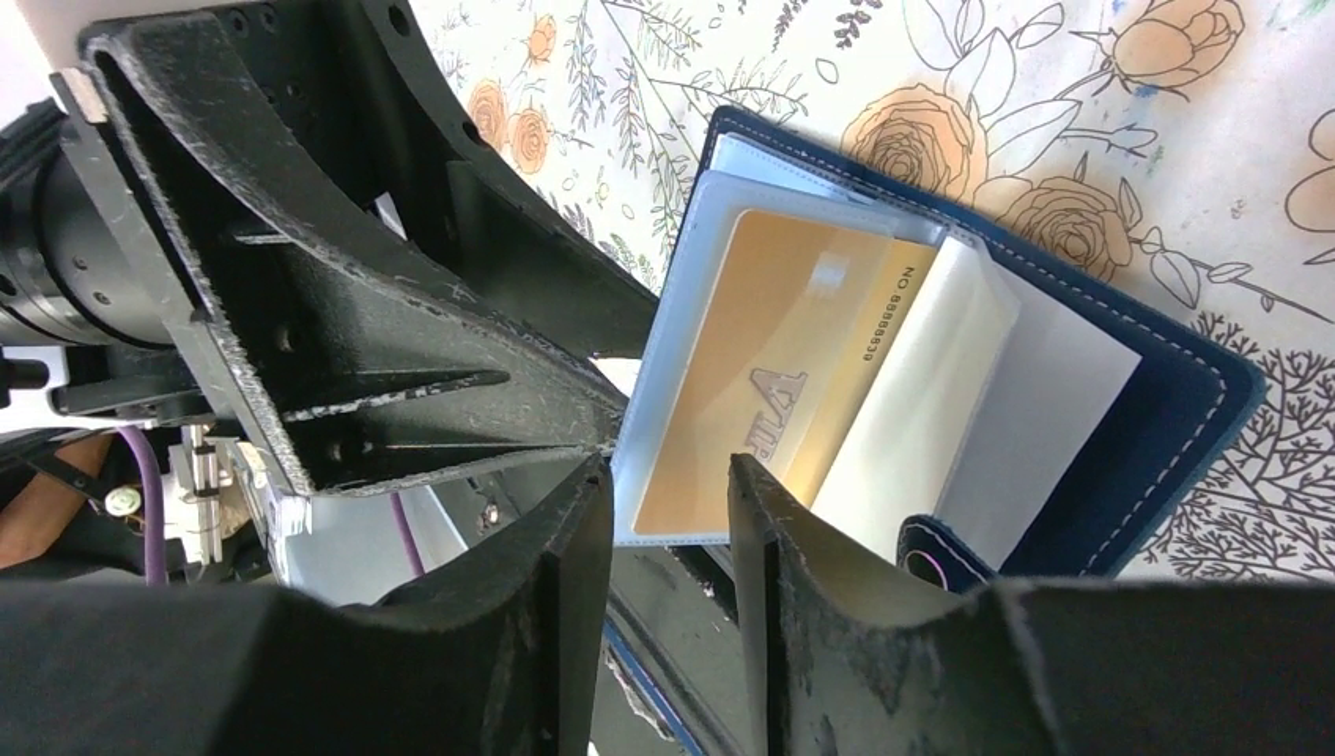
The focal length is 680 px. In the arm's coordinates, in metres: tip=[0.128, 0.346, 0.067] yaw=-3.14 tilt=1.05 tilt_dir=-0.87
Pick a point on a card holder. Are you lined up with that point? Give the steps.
Card holder: pixel (1194, 389)
Where the gripper would land if it went straight down: (710, 459)
Gap right in the picture ≈ 0.081 m
Gap up in the picture ≈ 0.022 m
Picture right, in the arm's axes = (cos(yaw), sin(yaw)) = (cos(-3.14), sin(-3.14)) = (-1.000, -0.002)
Picture up, in the arm's axes = (-sin(yaw), cos(yaw)) = (0.002, -1.000)
Move = gap right × picture right + gap up × picture up = 0.081 × (-1.000, -0.002) + 0.022 × (0.002, -1.000) = (-0.081, -0.022) m
New position = tip + move = (0.128, 0.346) + (-0.081, -0.022) = (0.047, 0.324) m
Length of the move = √((-0.081)² + (-0.022)²) = 0.084 m
Lined up (within 0.02 m)? 0.084 ≥ 0.02, so no
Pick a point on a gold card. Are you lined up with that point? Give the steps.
Gold card: pixel (817, 287)
Where the gripper would land if it went straight down: (710, 459)
Gap right in the picture ≈ 0.018 m
Gap up in the picture ≈ 0.040 m
Picture right, in the arm's axes = (cos(yaw), sin(yaw)) = (cos(-3.14), sin(-3.14)) = (-1.000, -0.002)
Picture up, in the arm's axes = (-sin(yaw), cos(yaw)) = (0.002, -1.000)
Move = gap right × picture right + gap up × picture up = 0.018 × (-1.000, -0.002) + 0.040 × (0.002, -1.000) = (-0.018, -0.040) m
New position = tip + move = (0.128, 0.346) + (-0.018, -0.040) = (0.110, 0.306) m
Length of the move = √((-0.018)² + (-0.040)²) = 0.044 m
Lined up (within 0.02 m)? 0.044 ≥ 0.02, so no
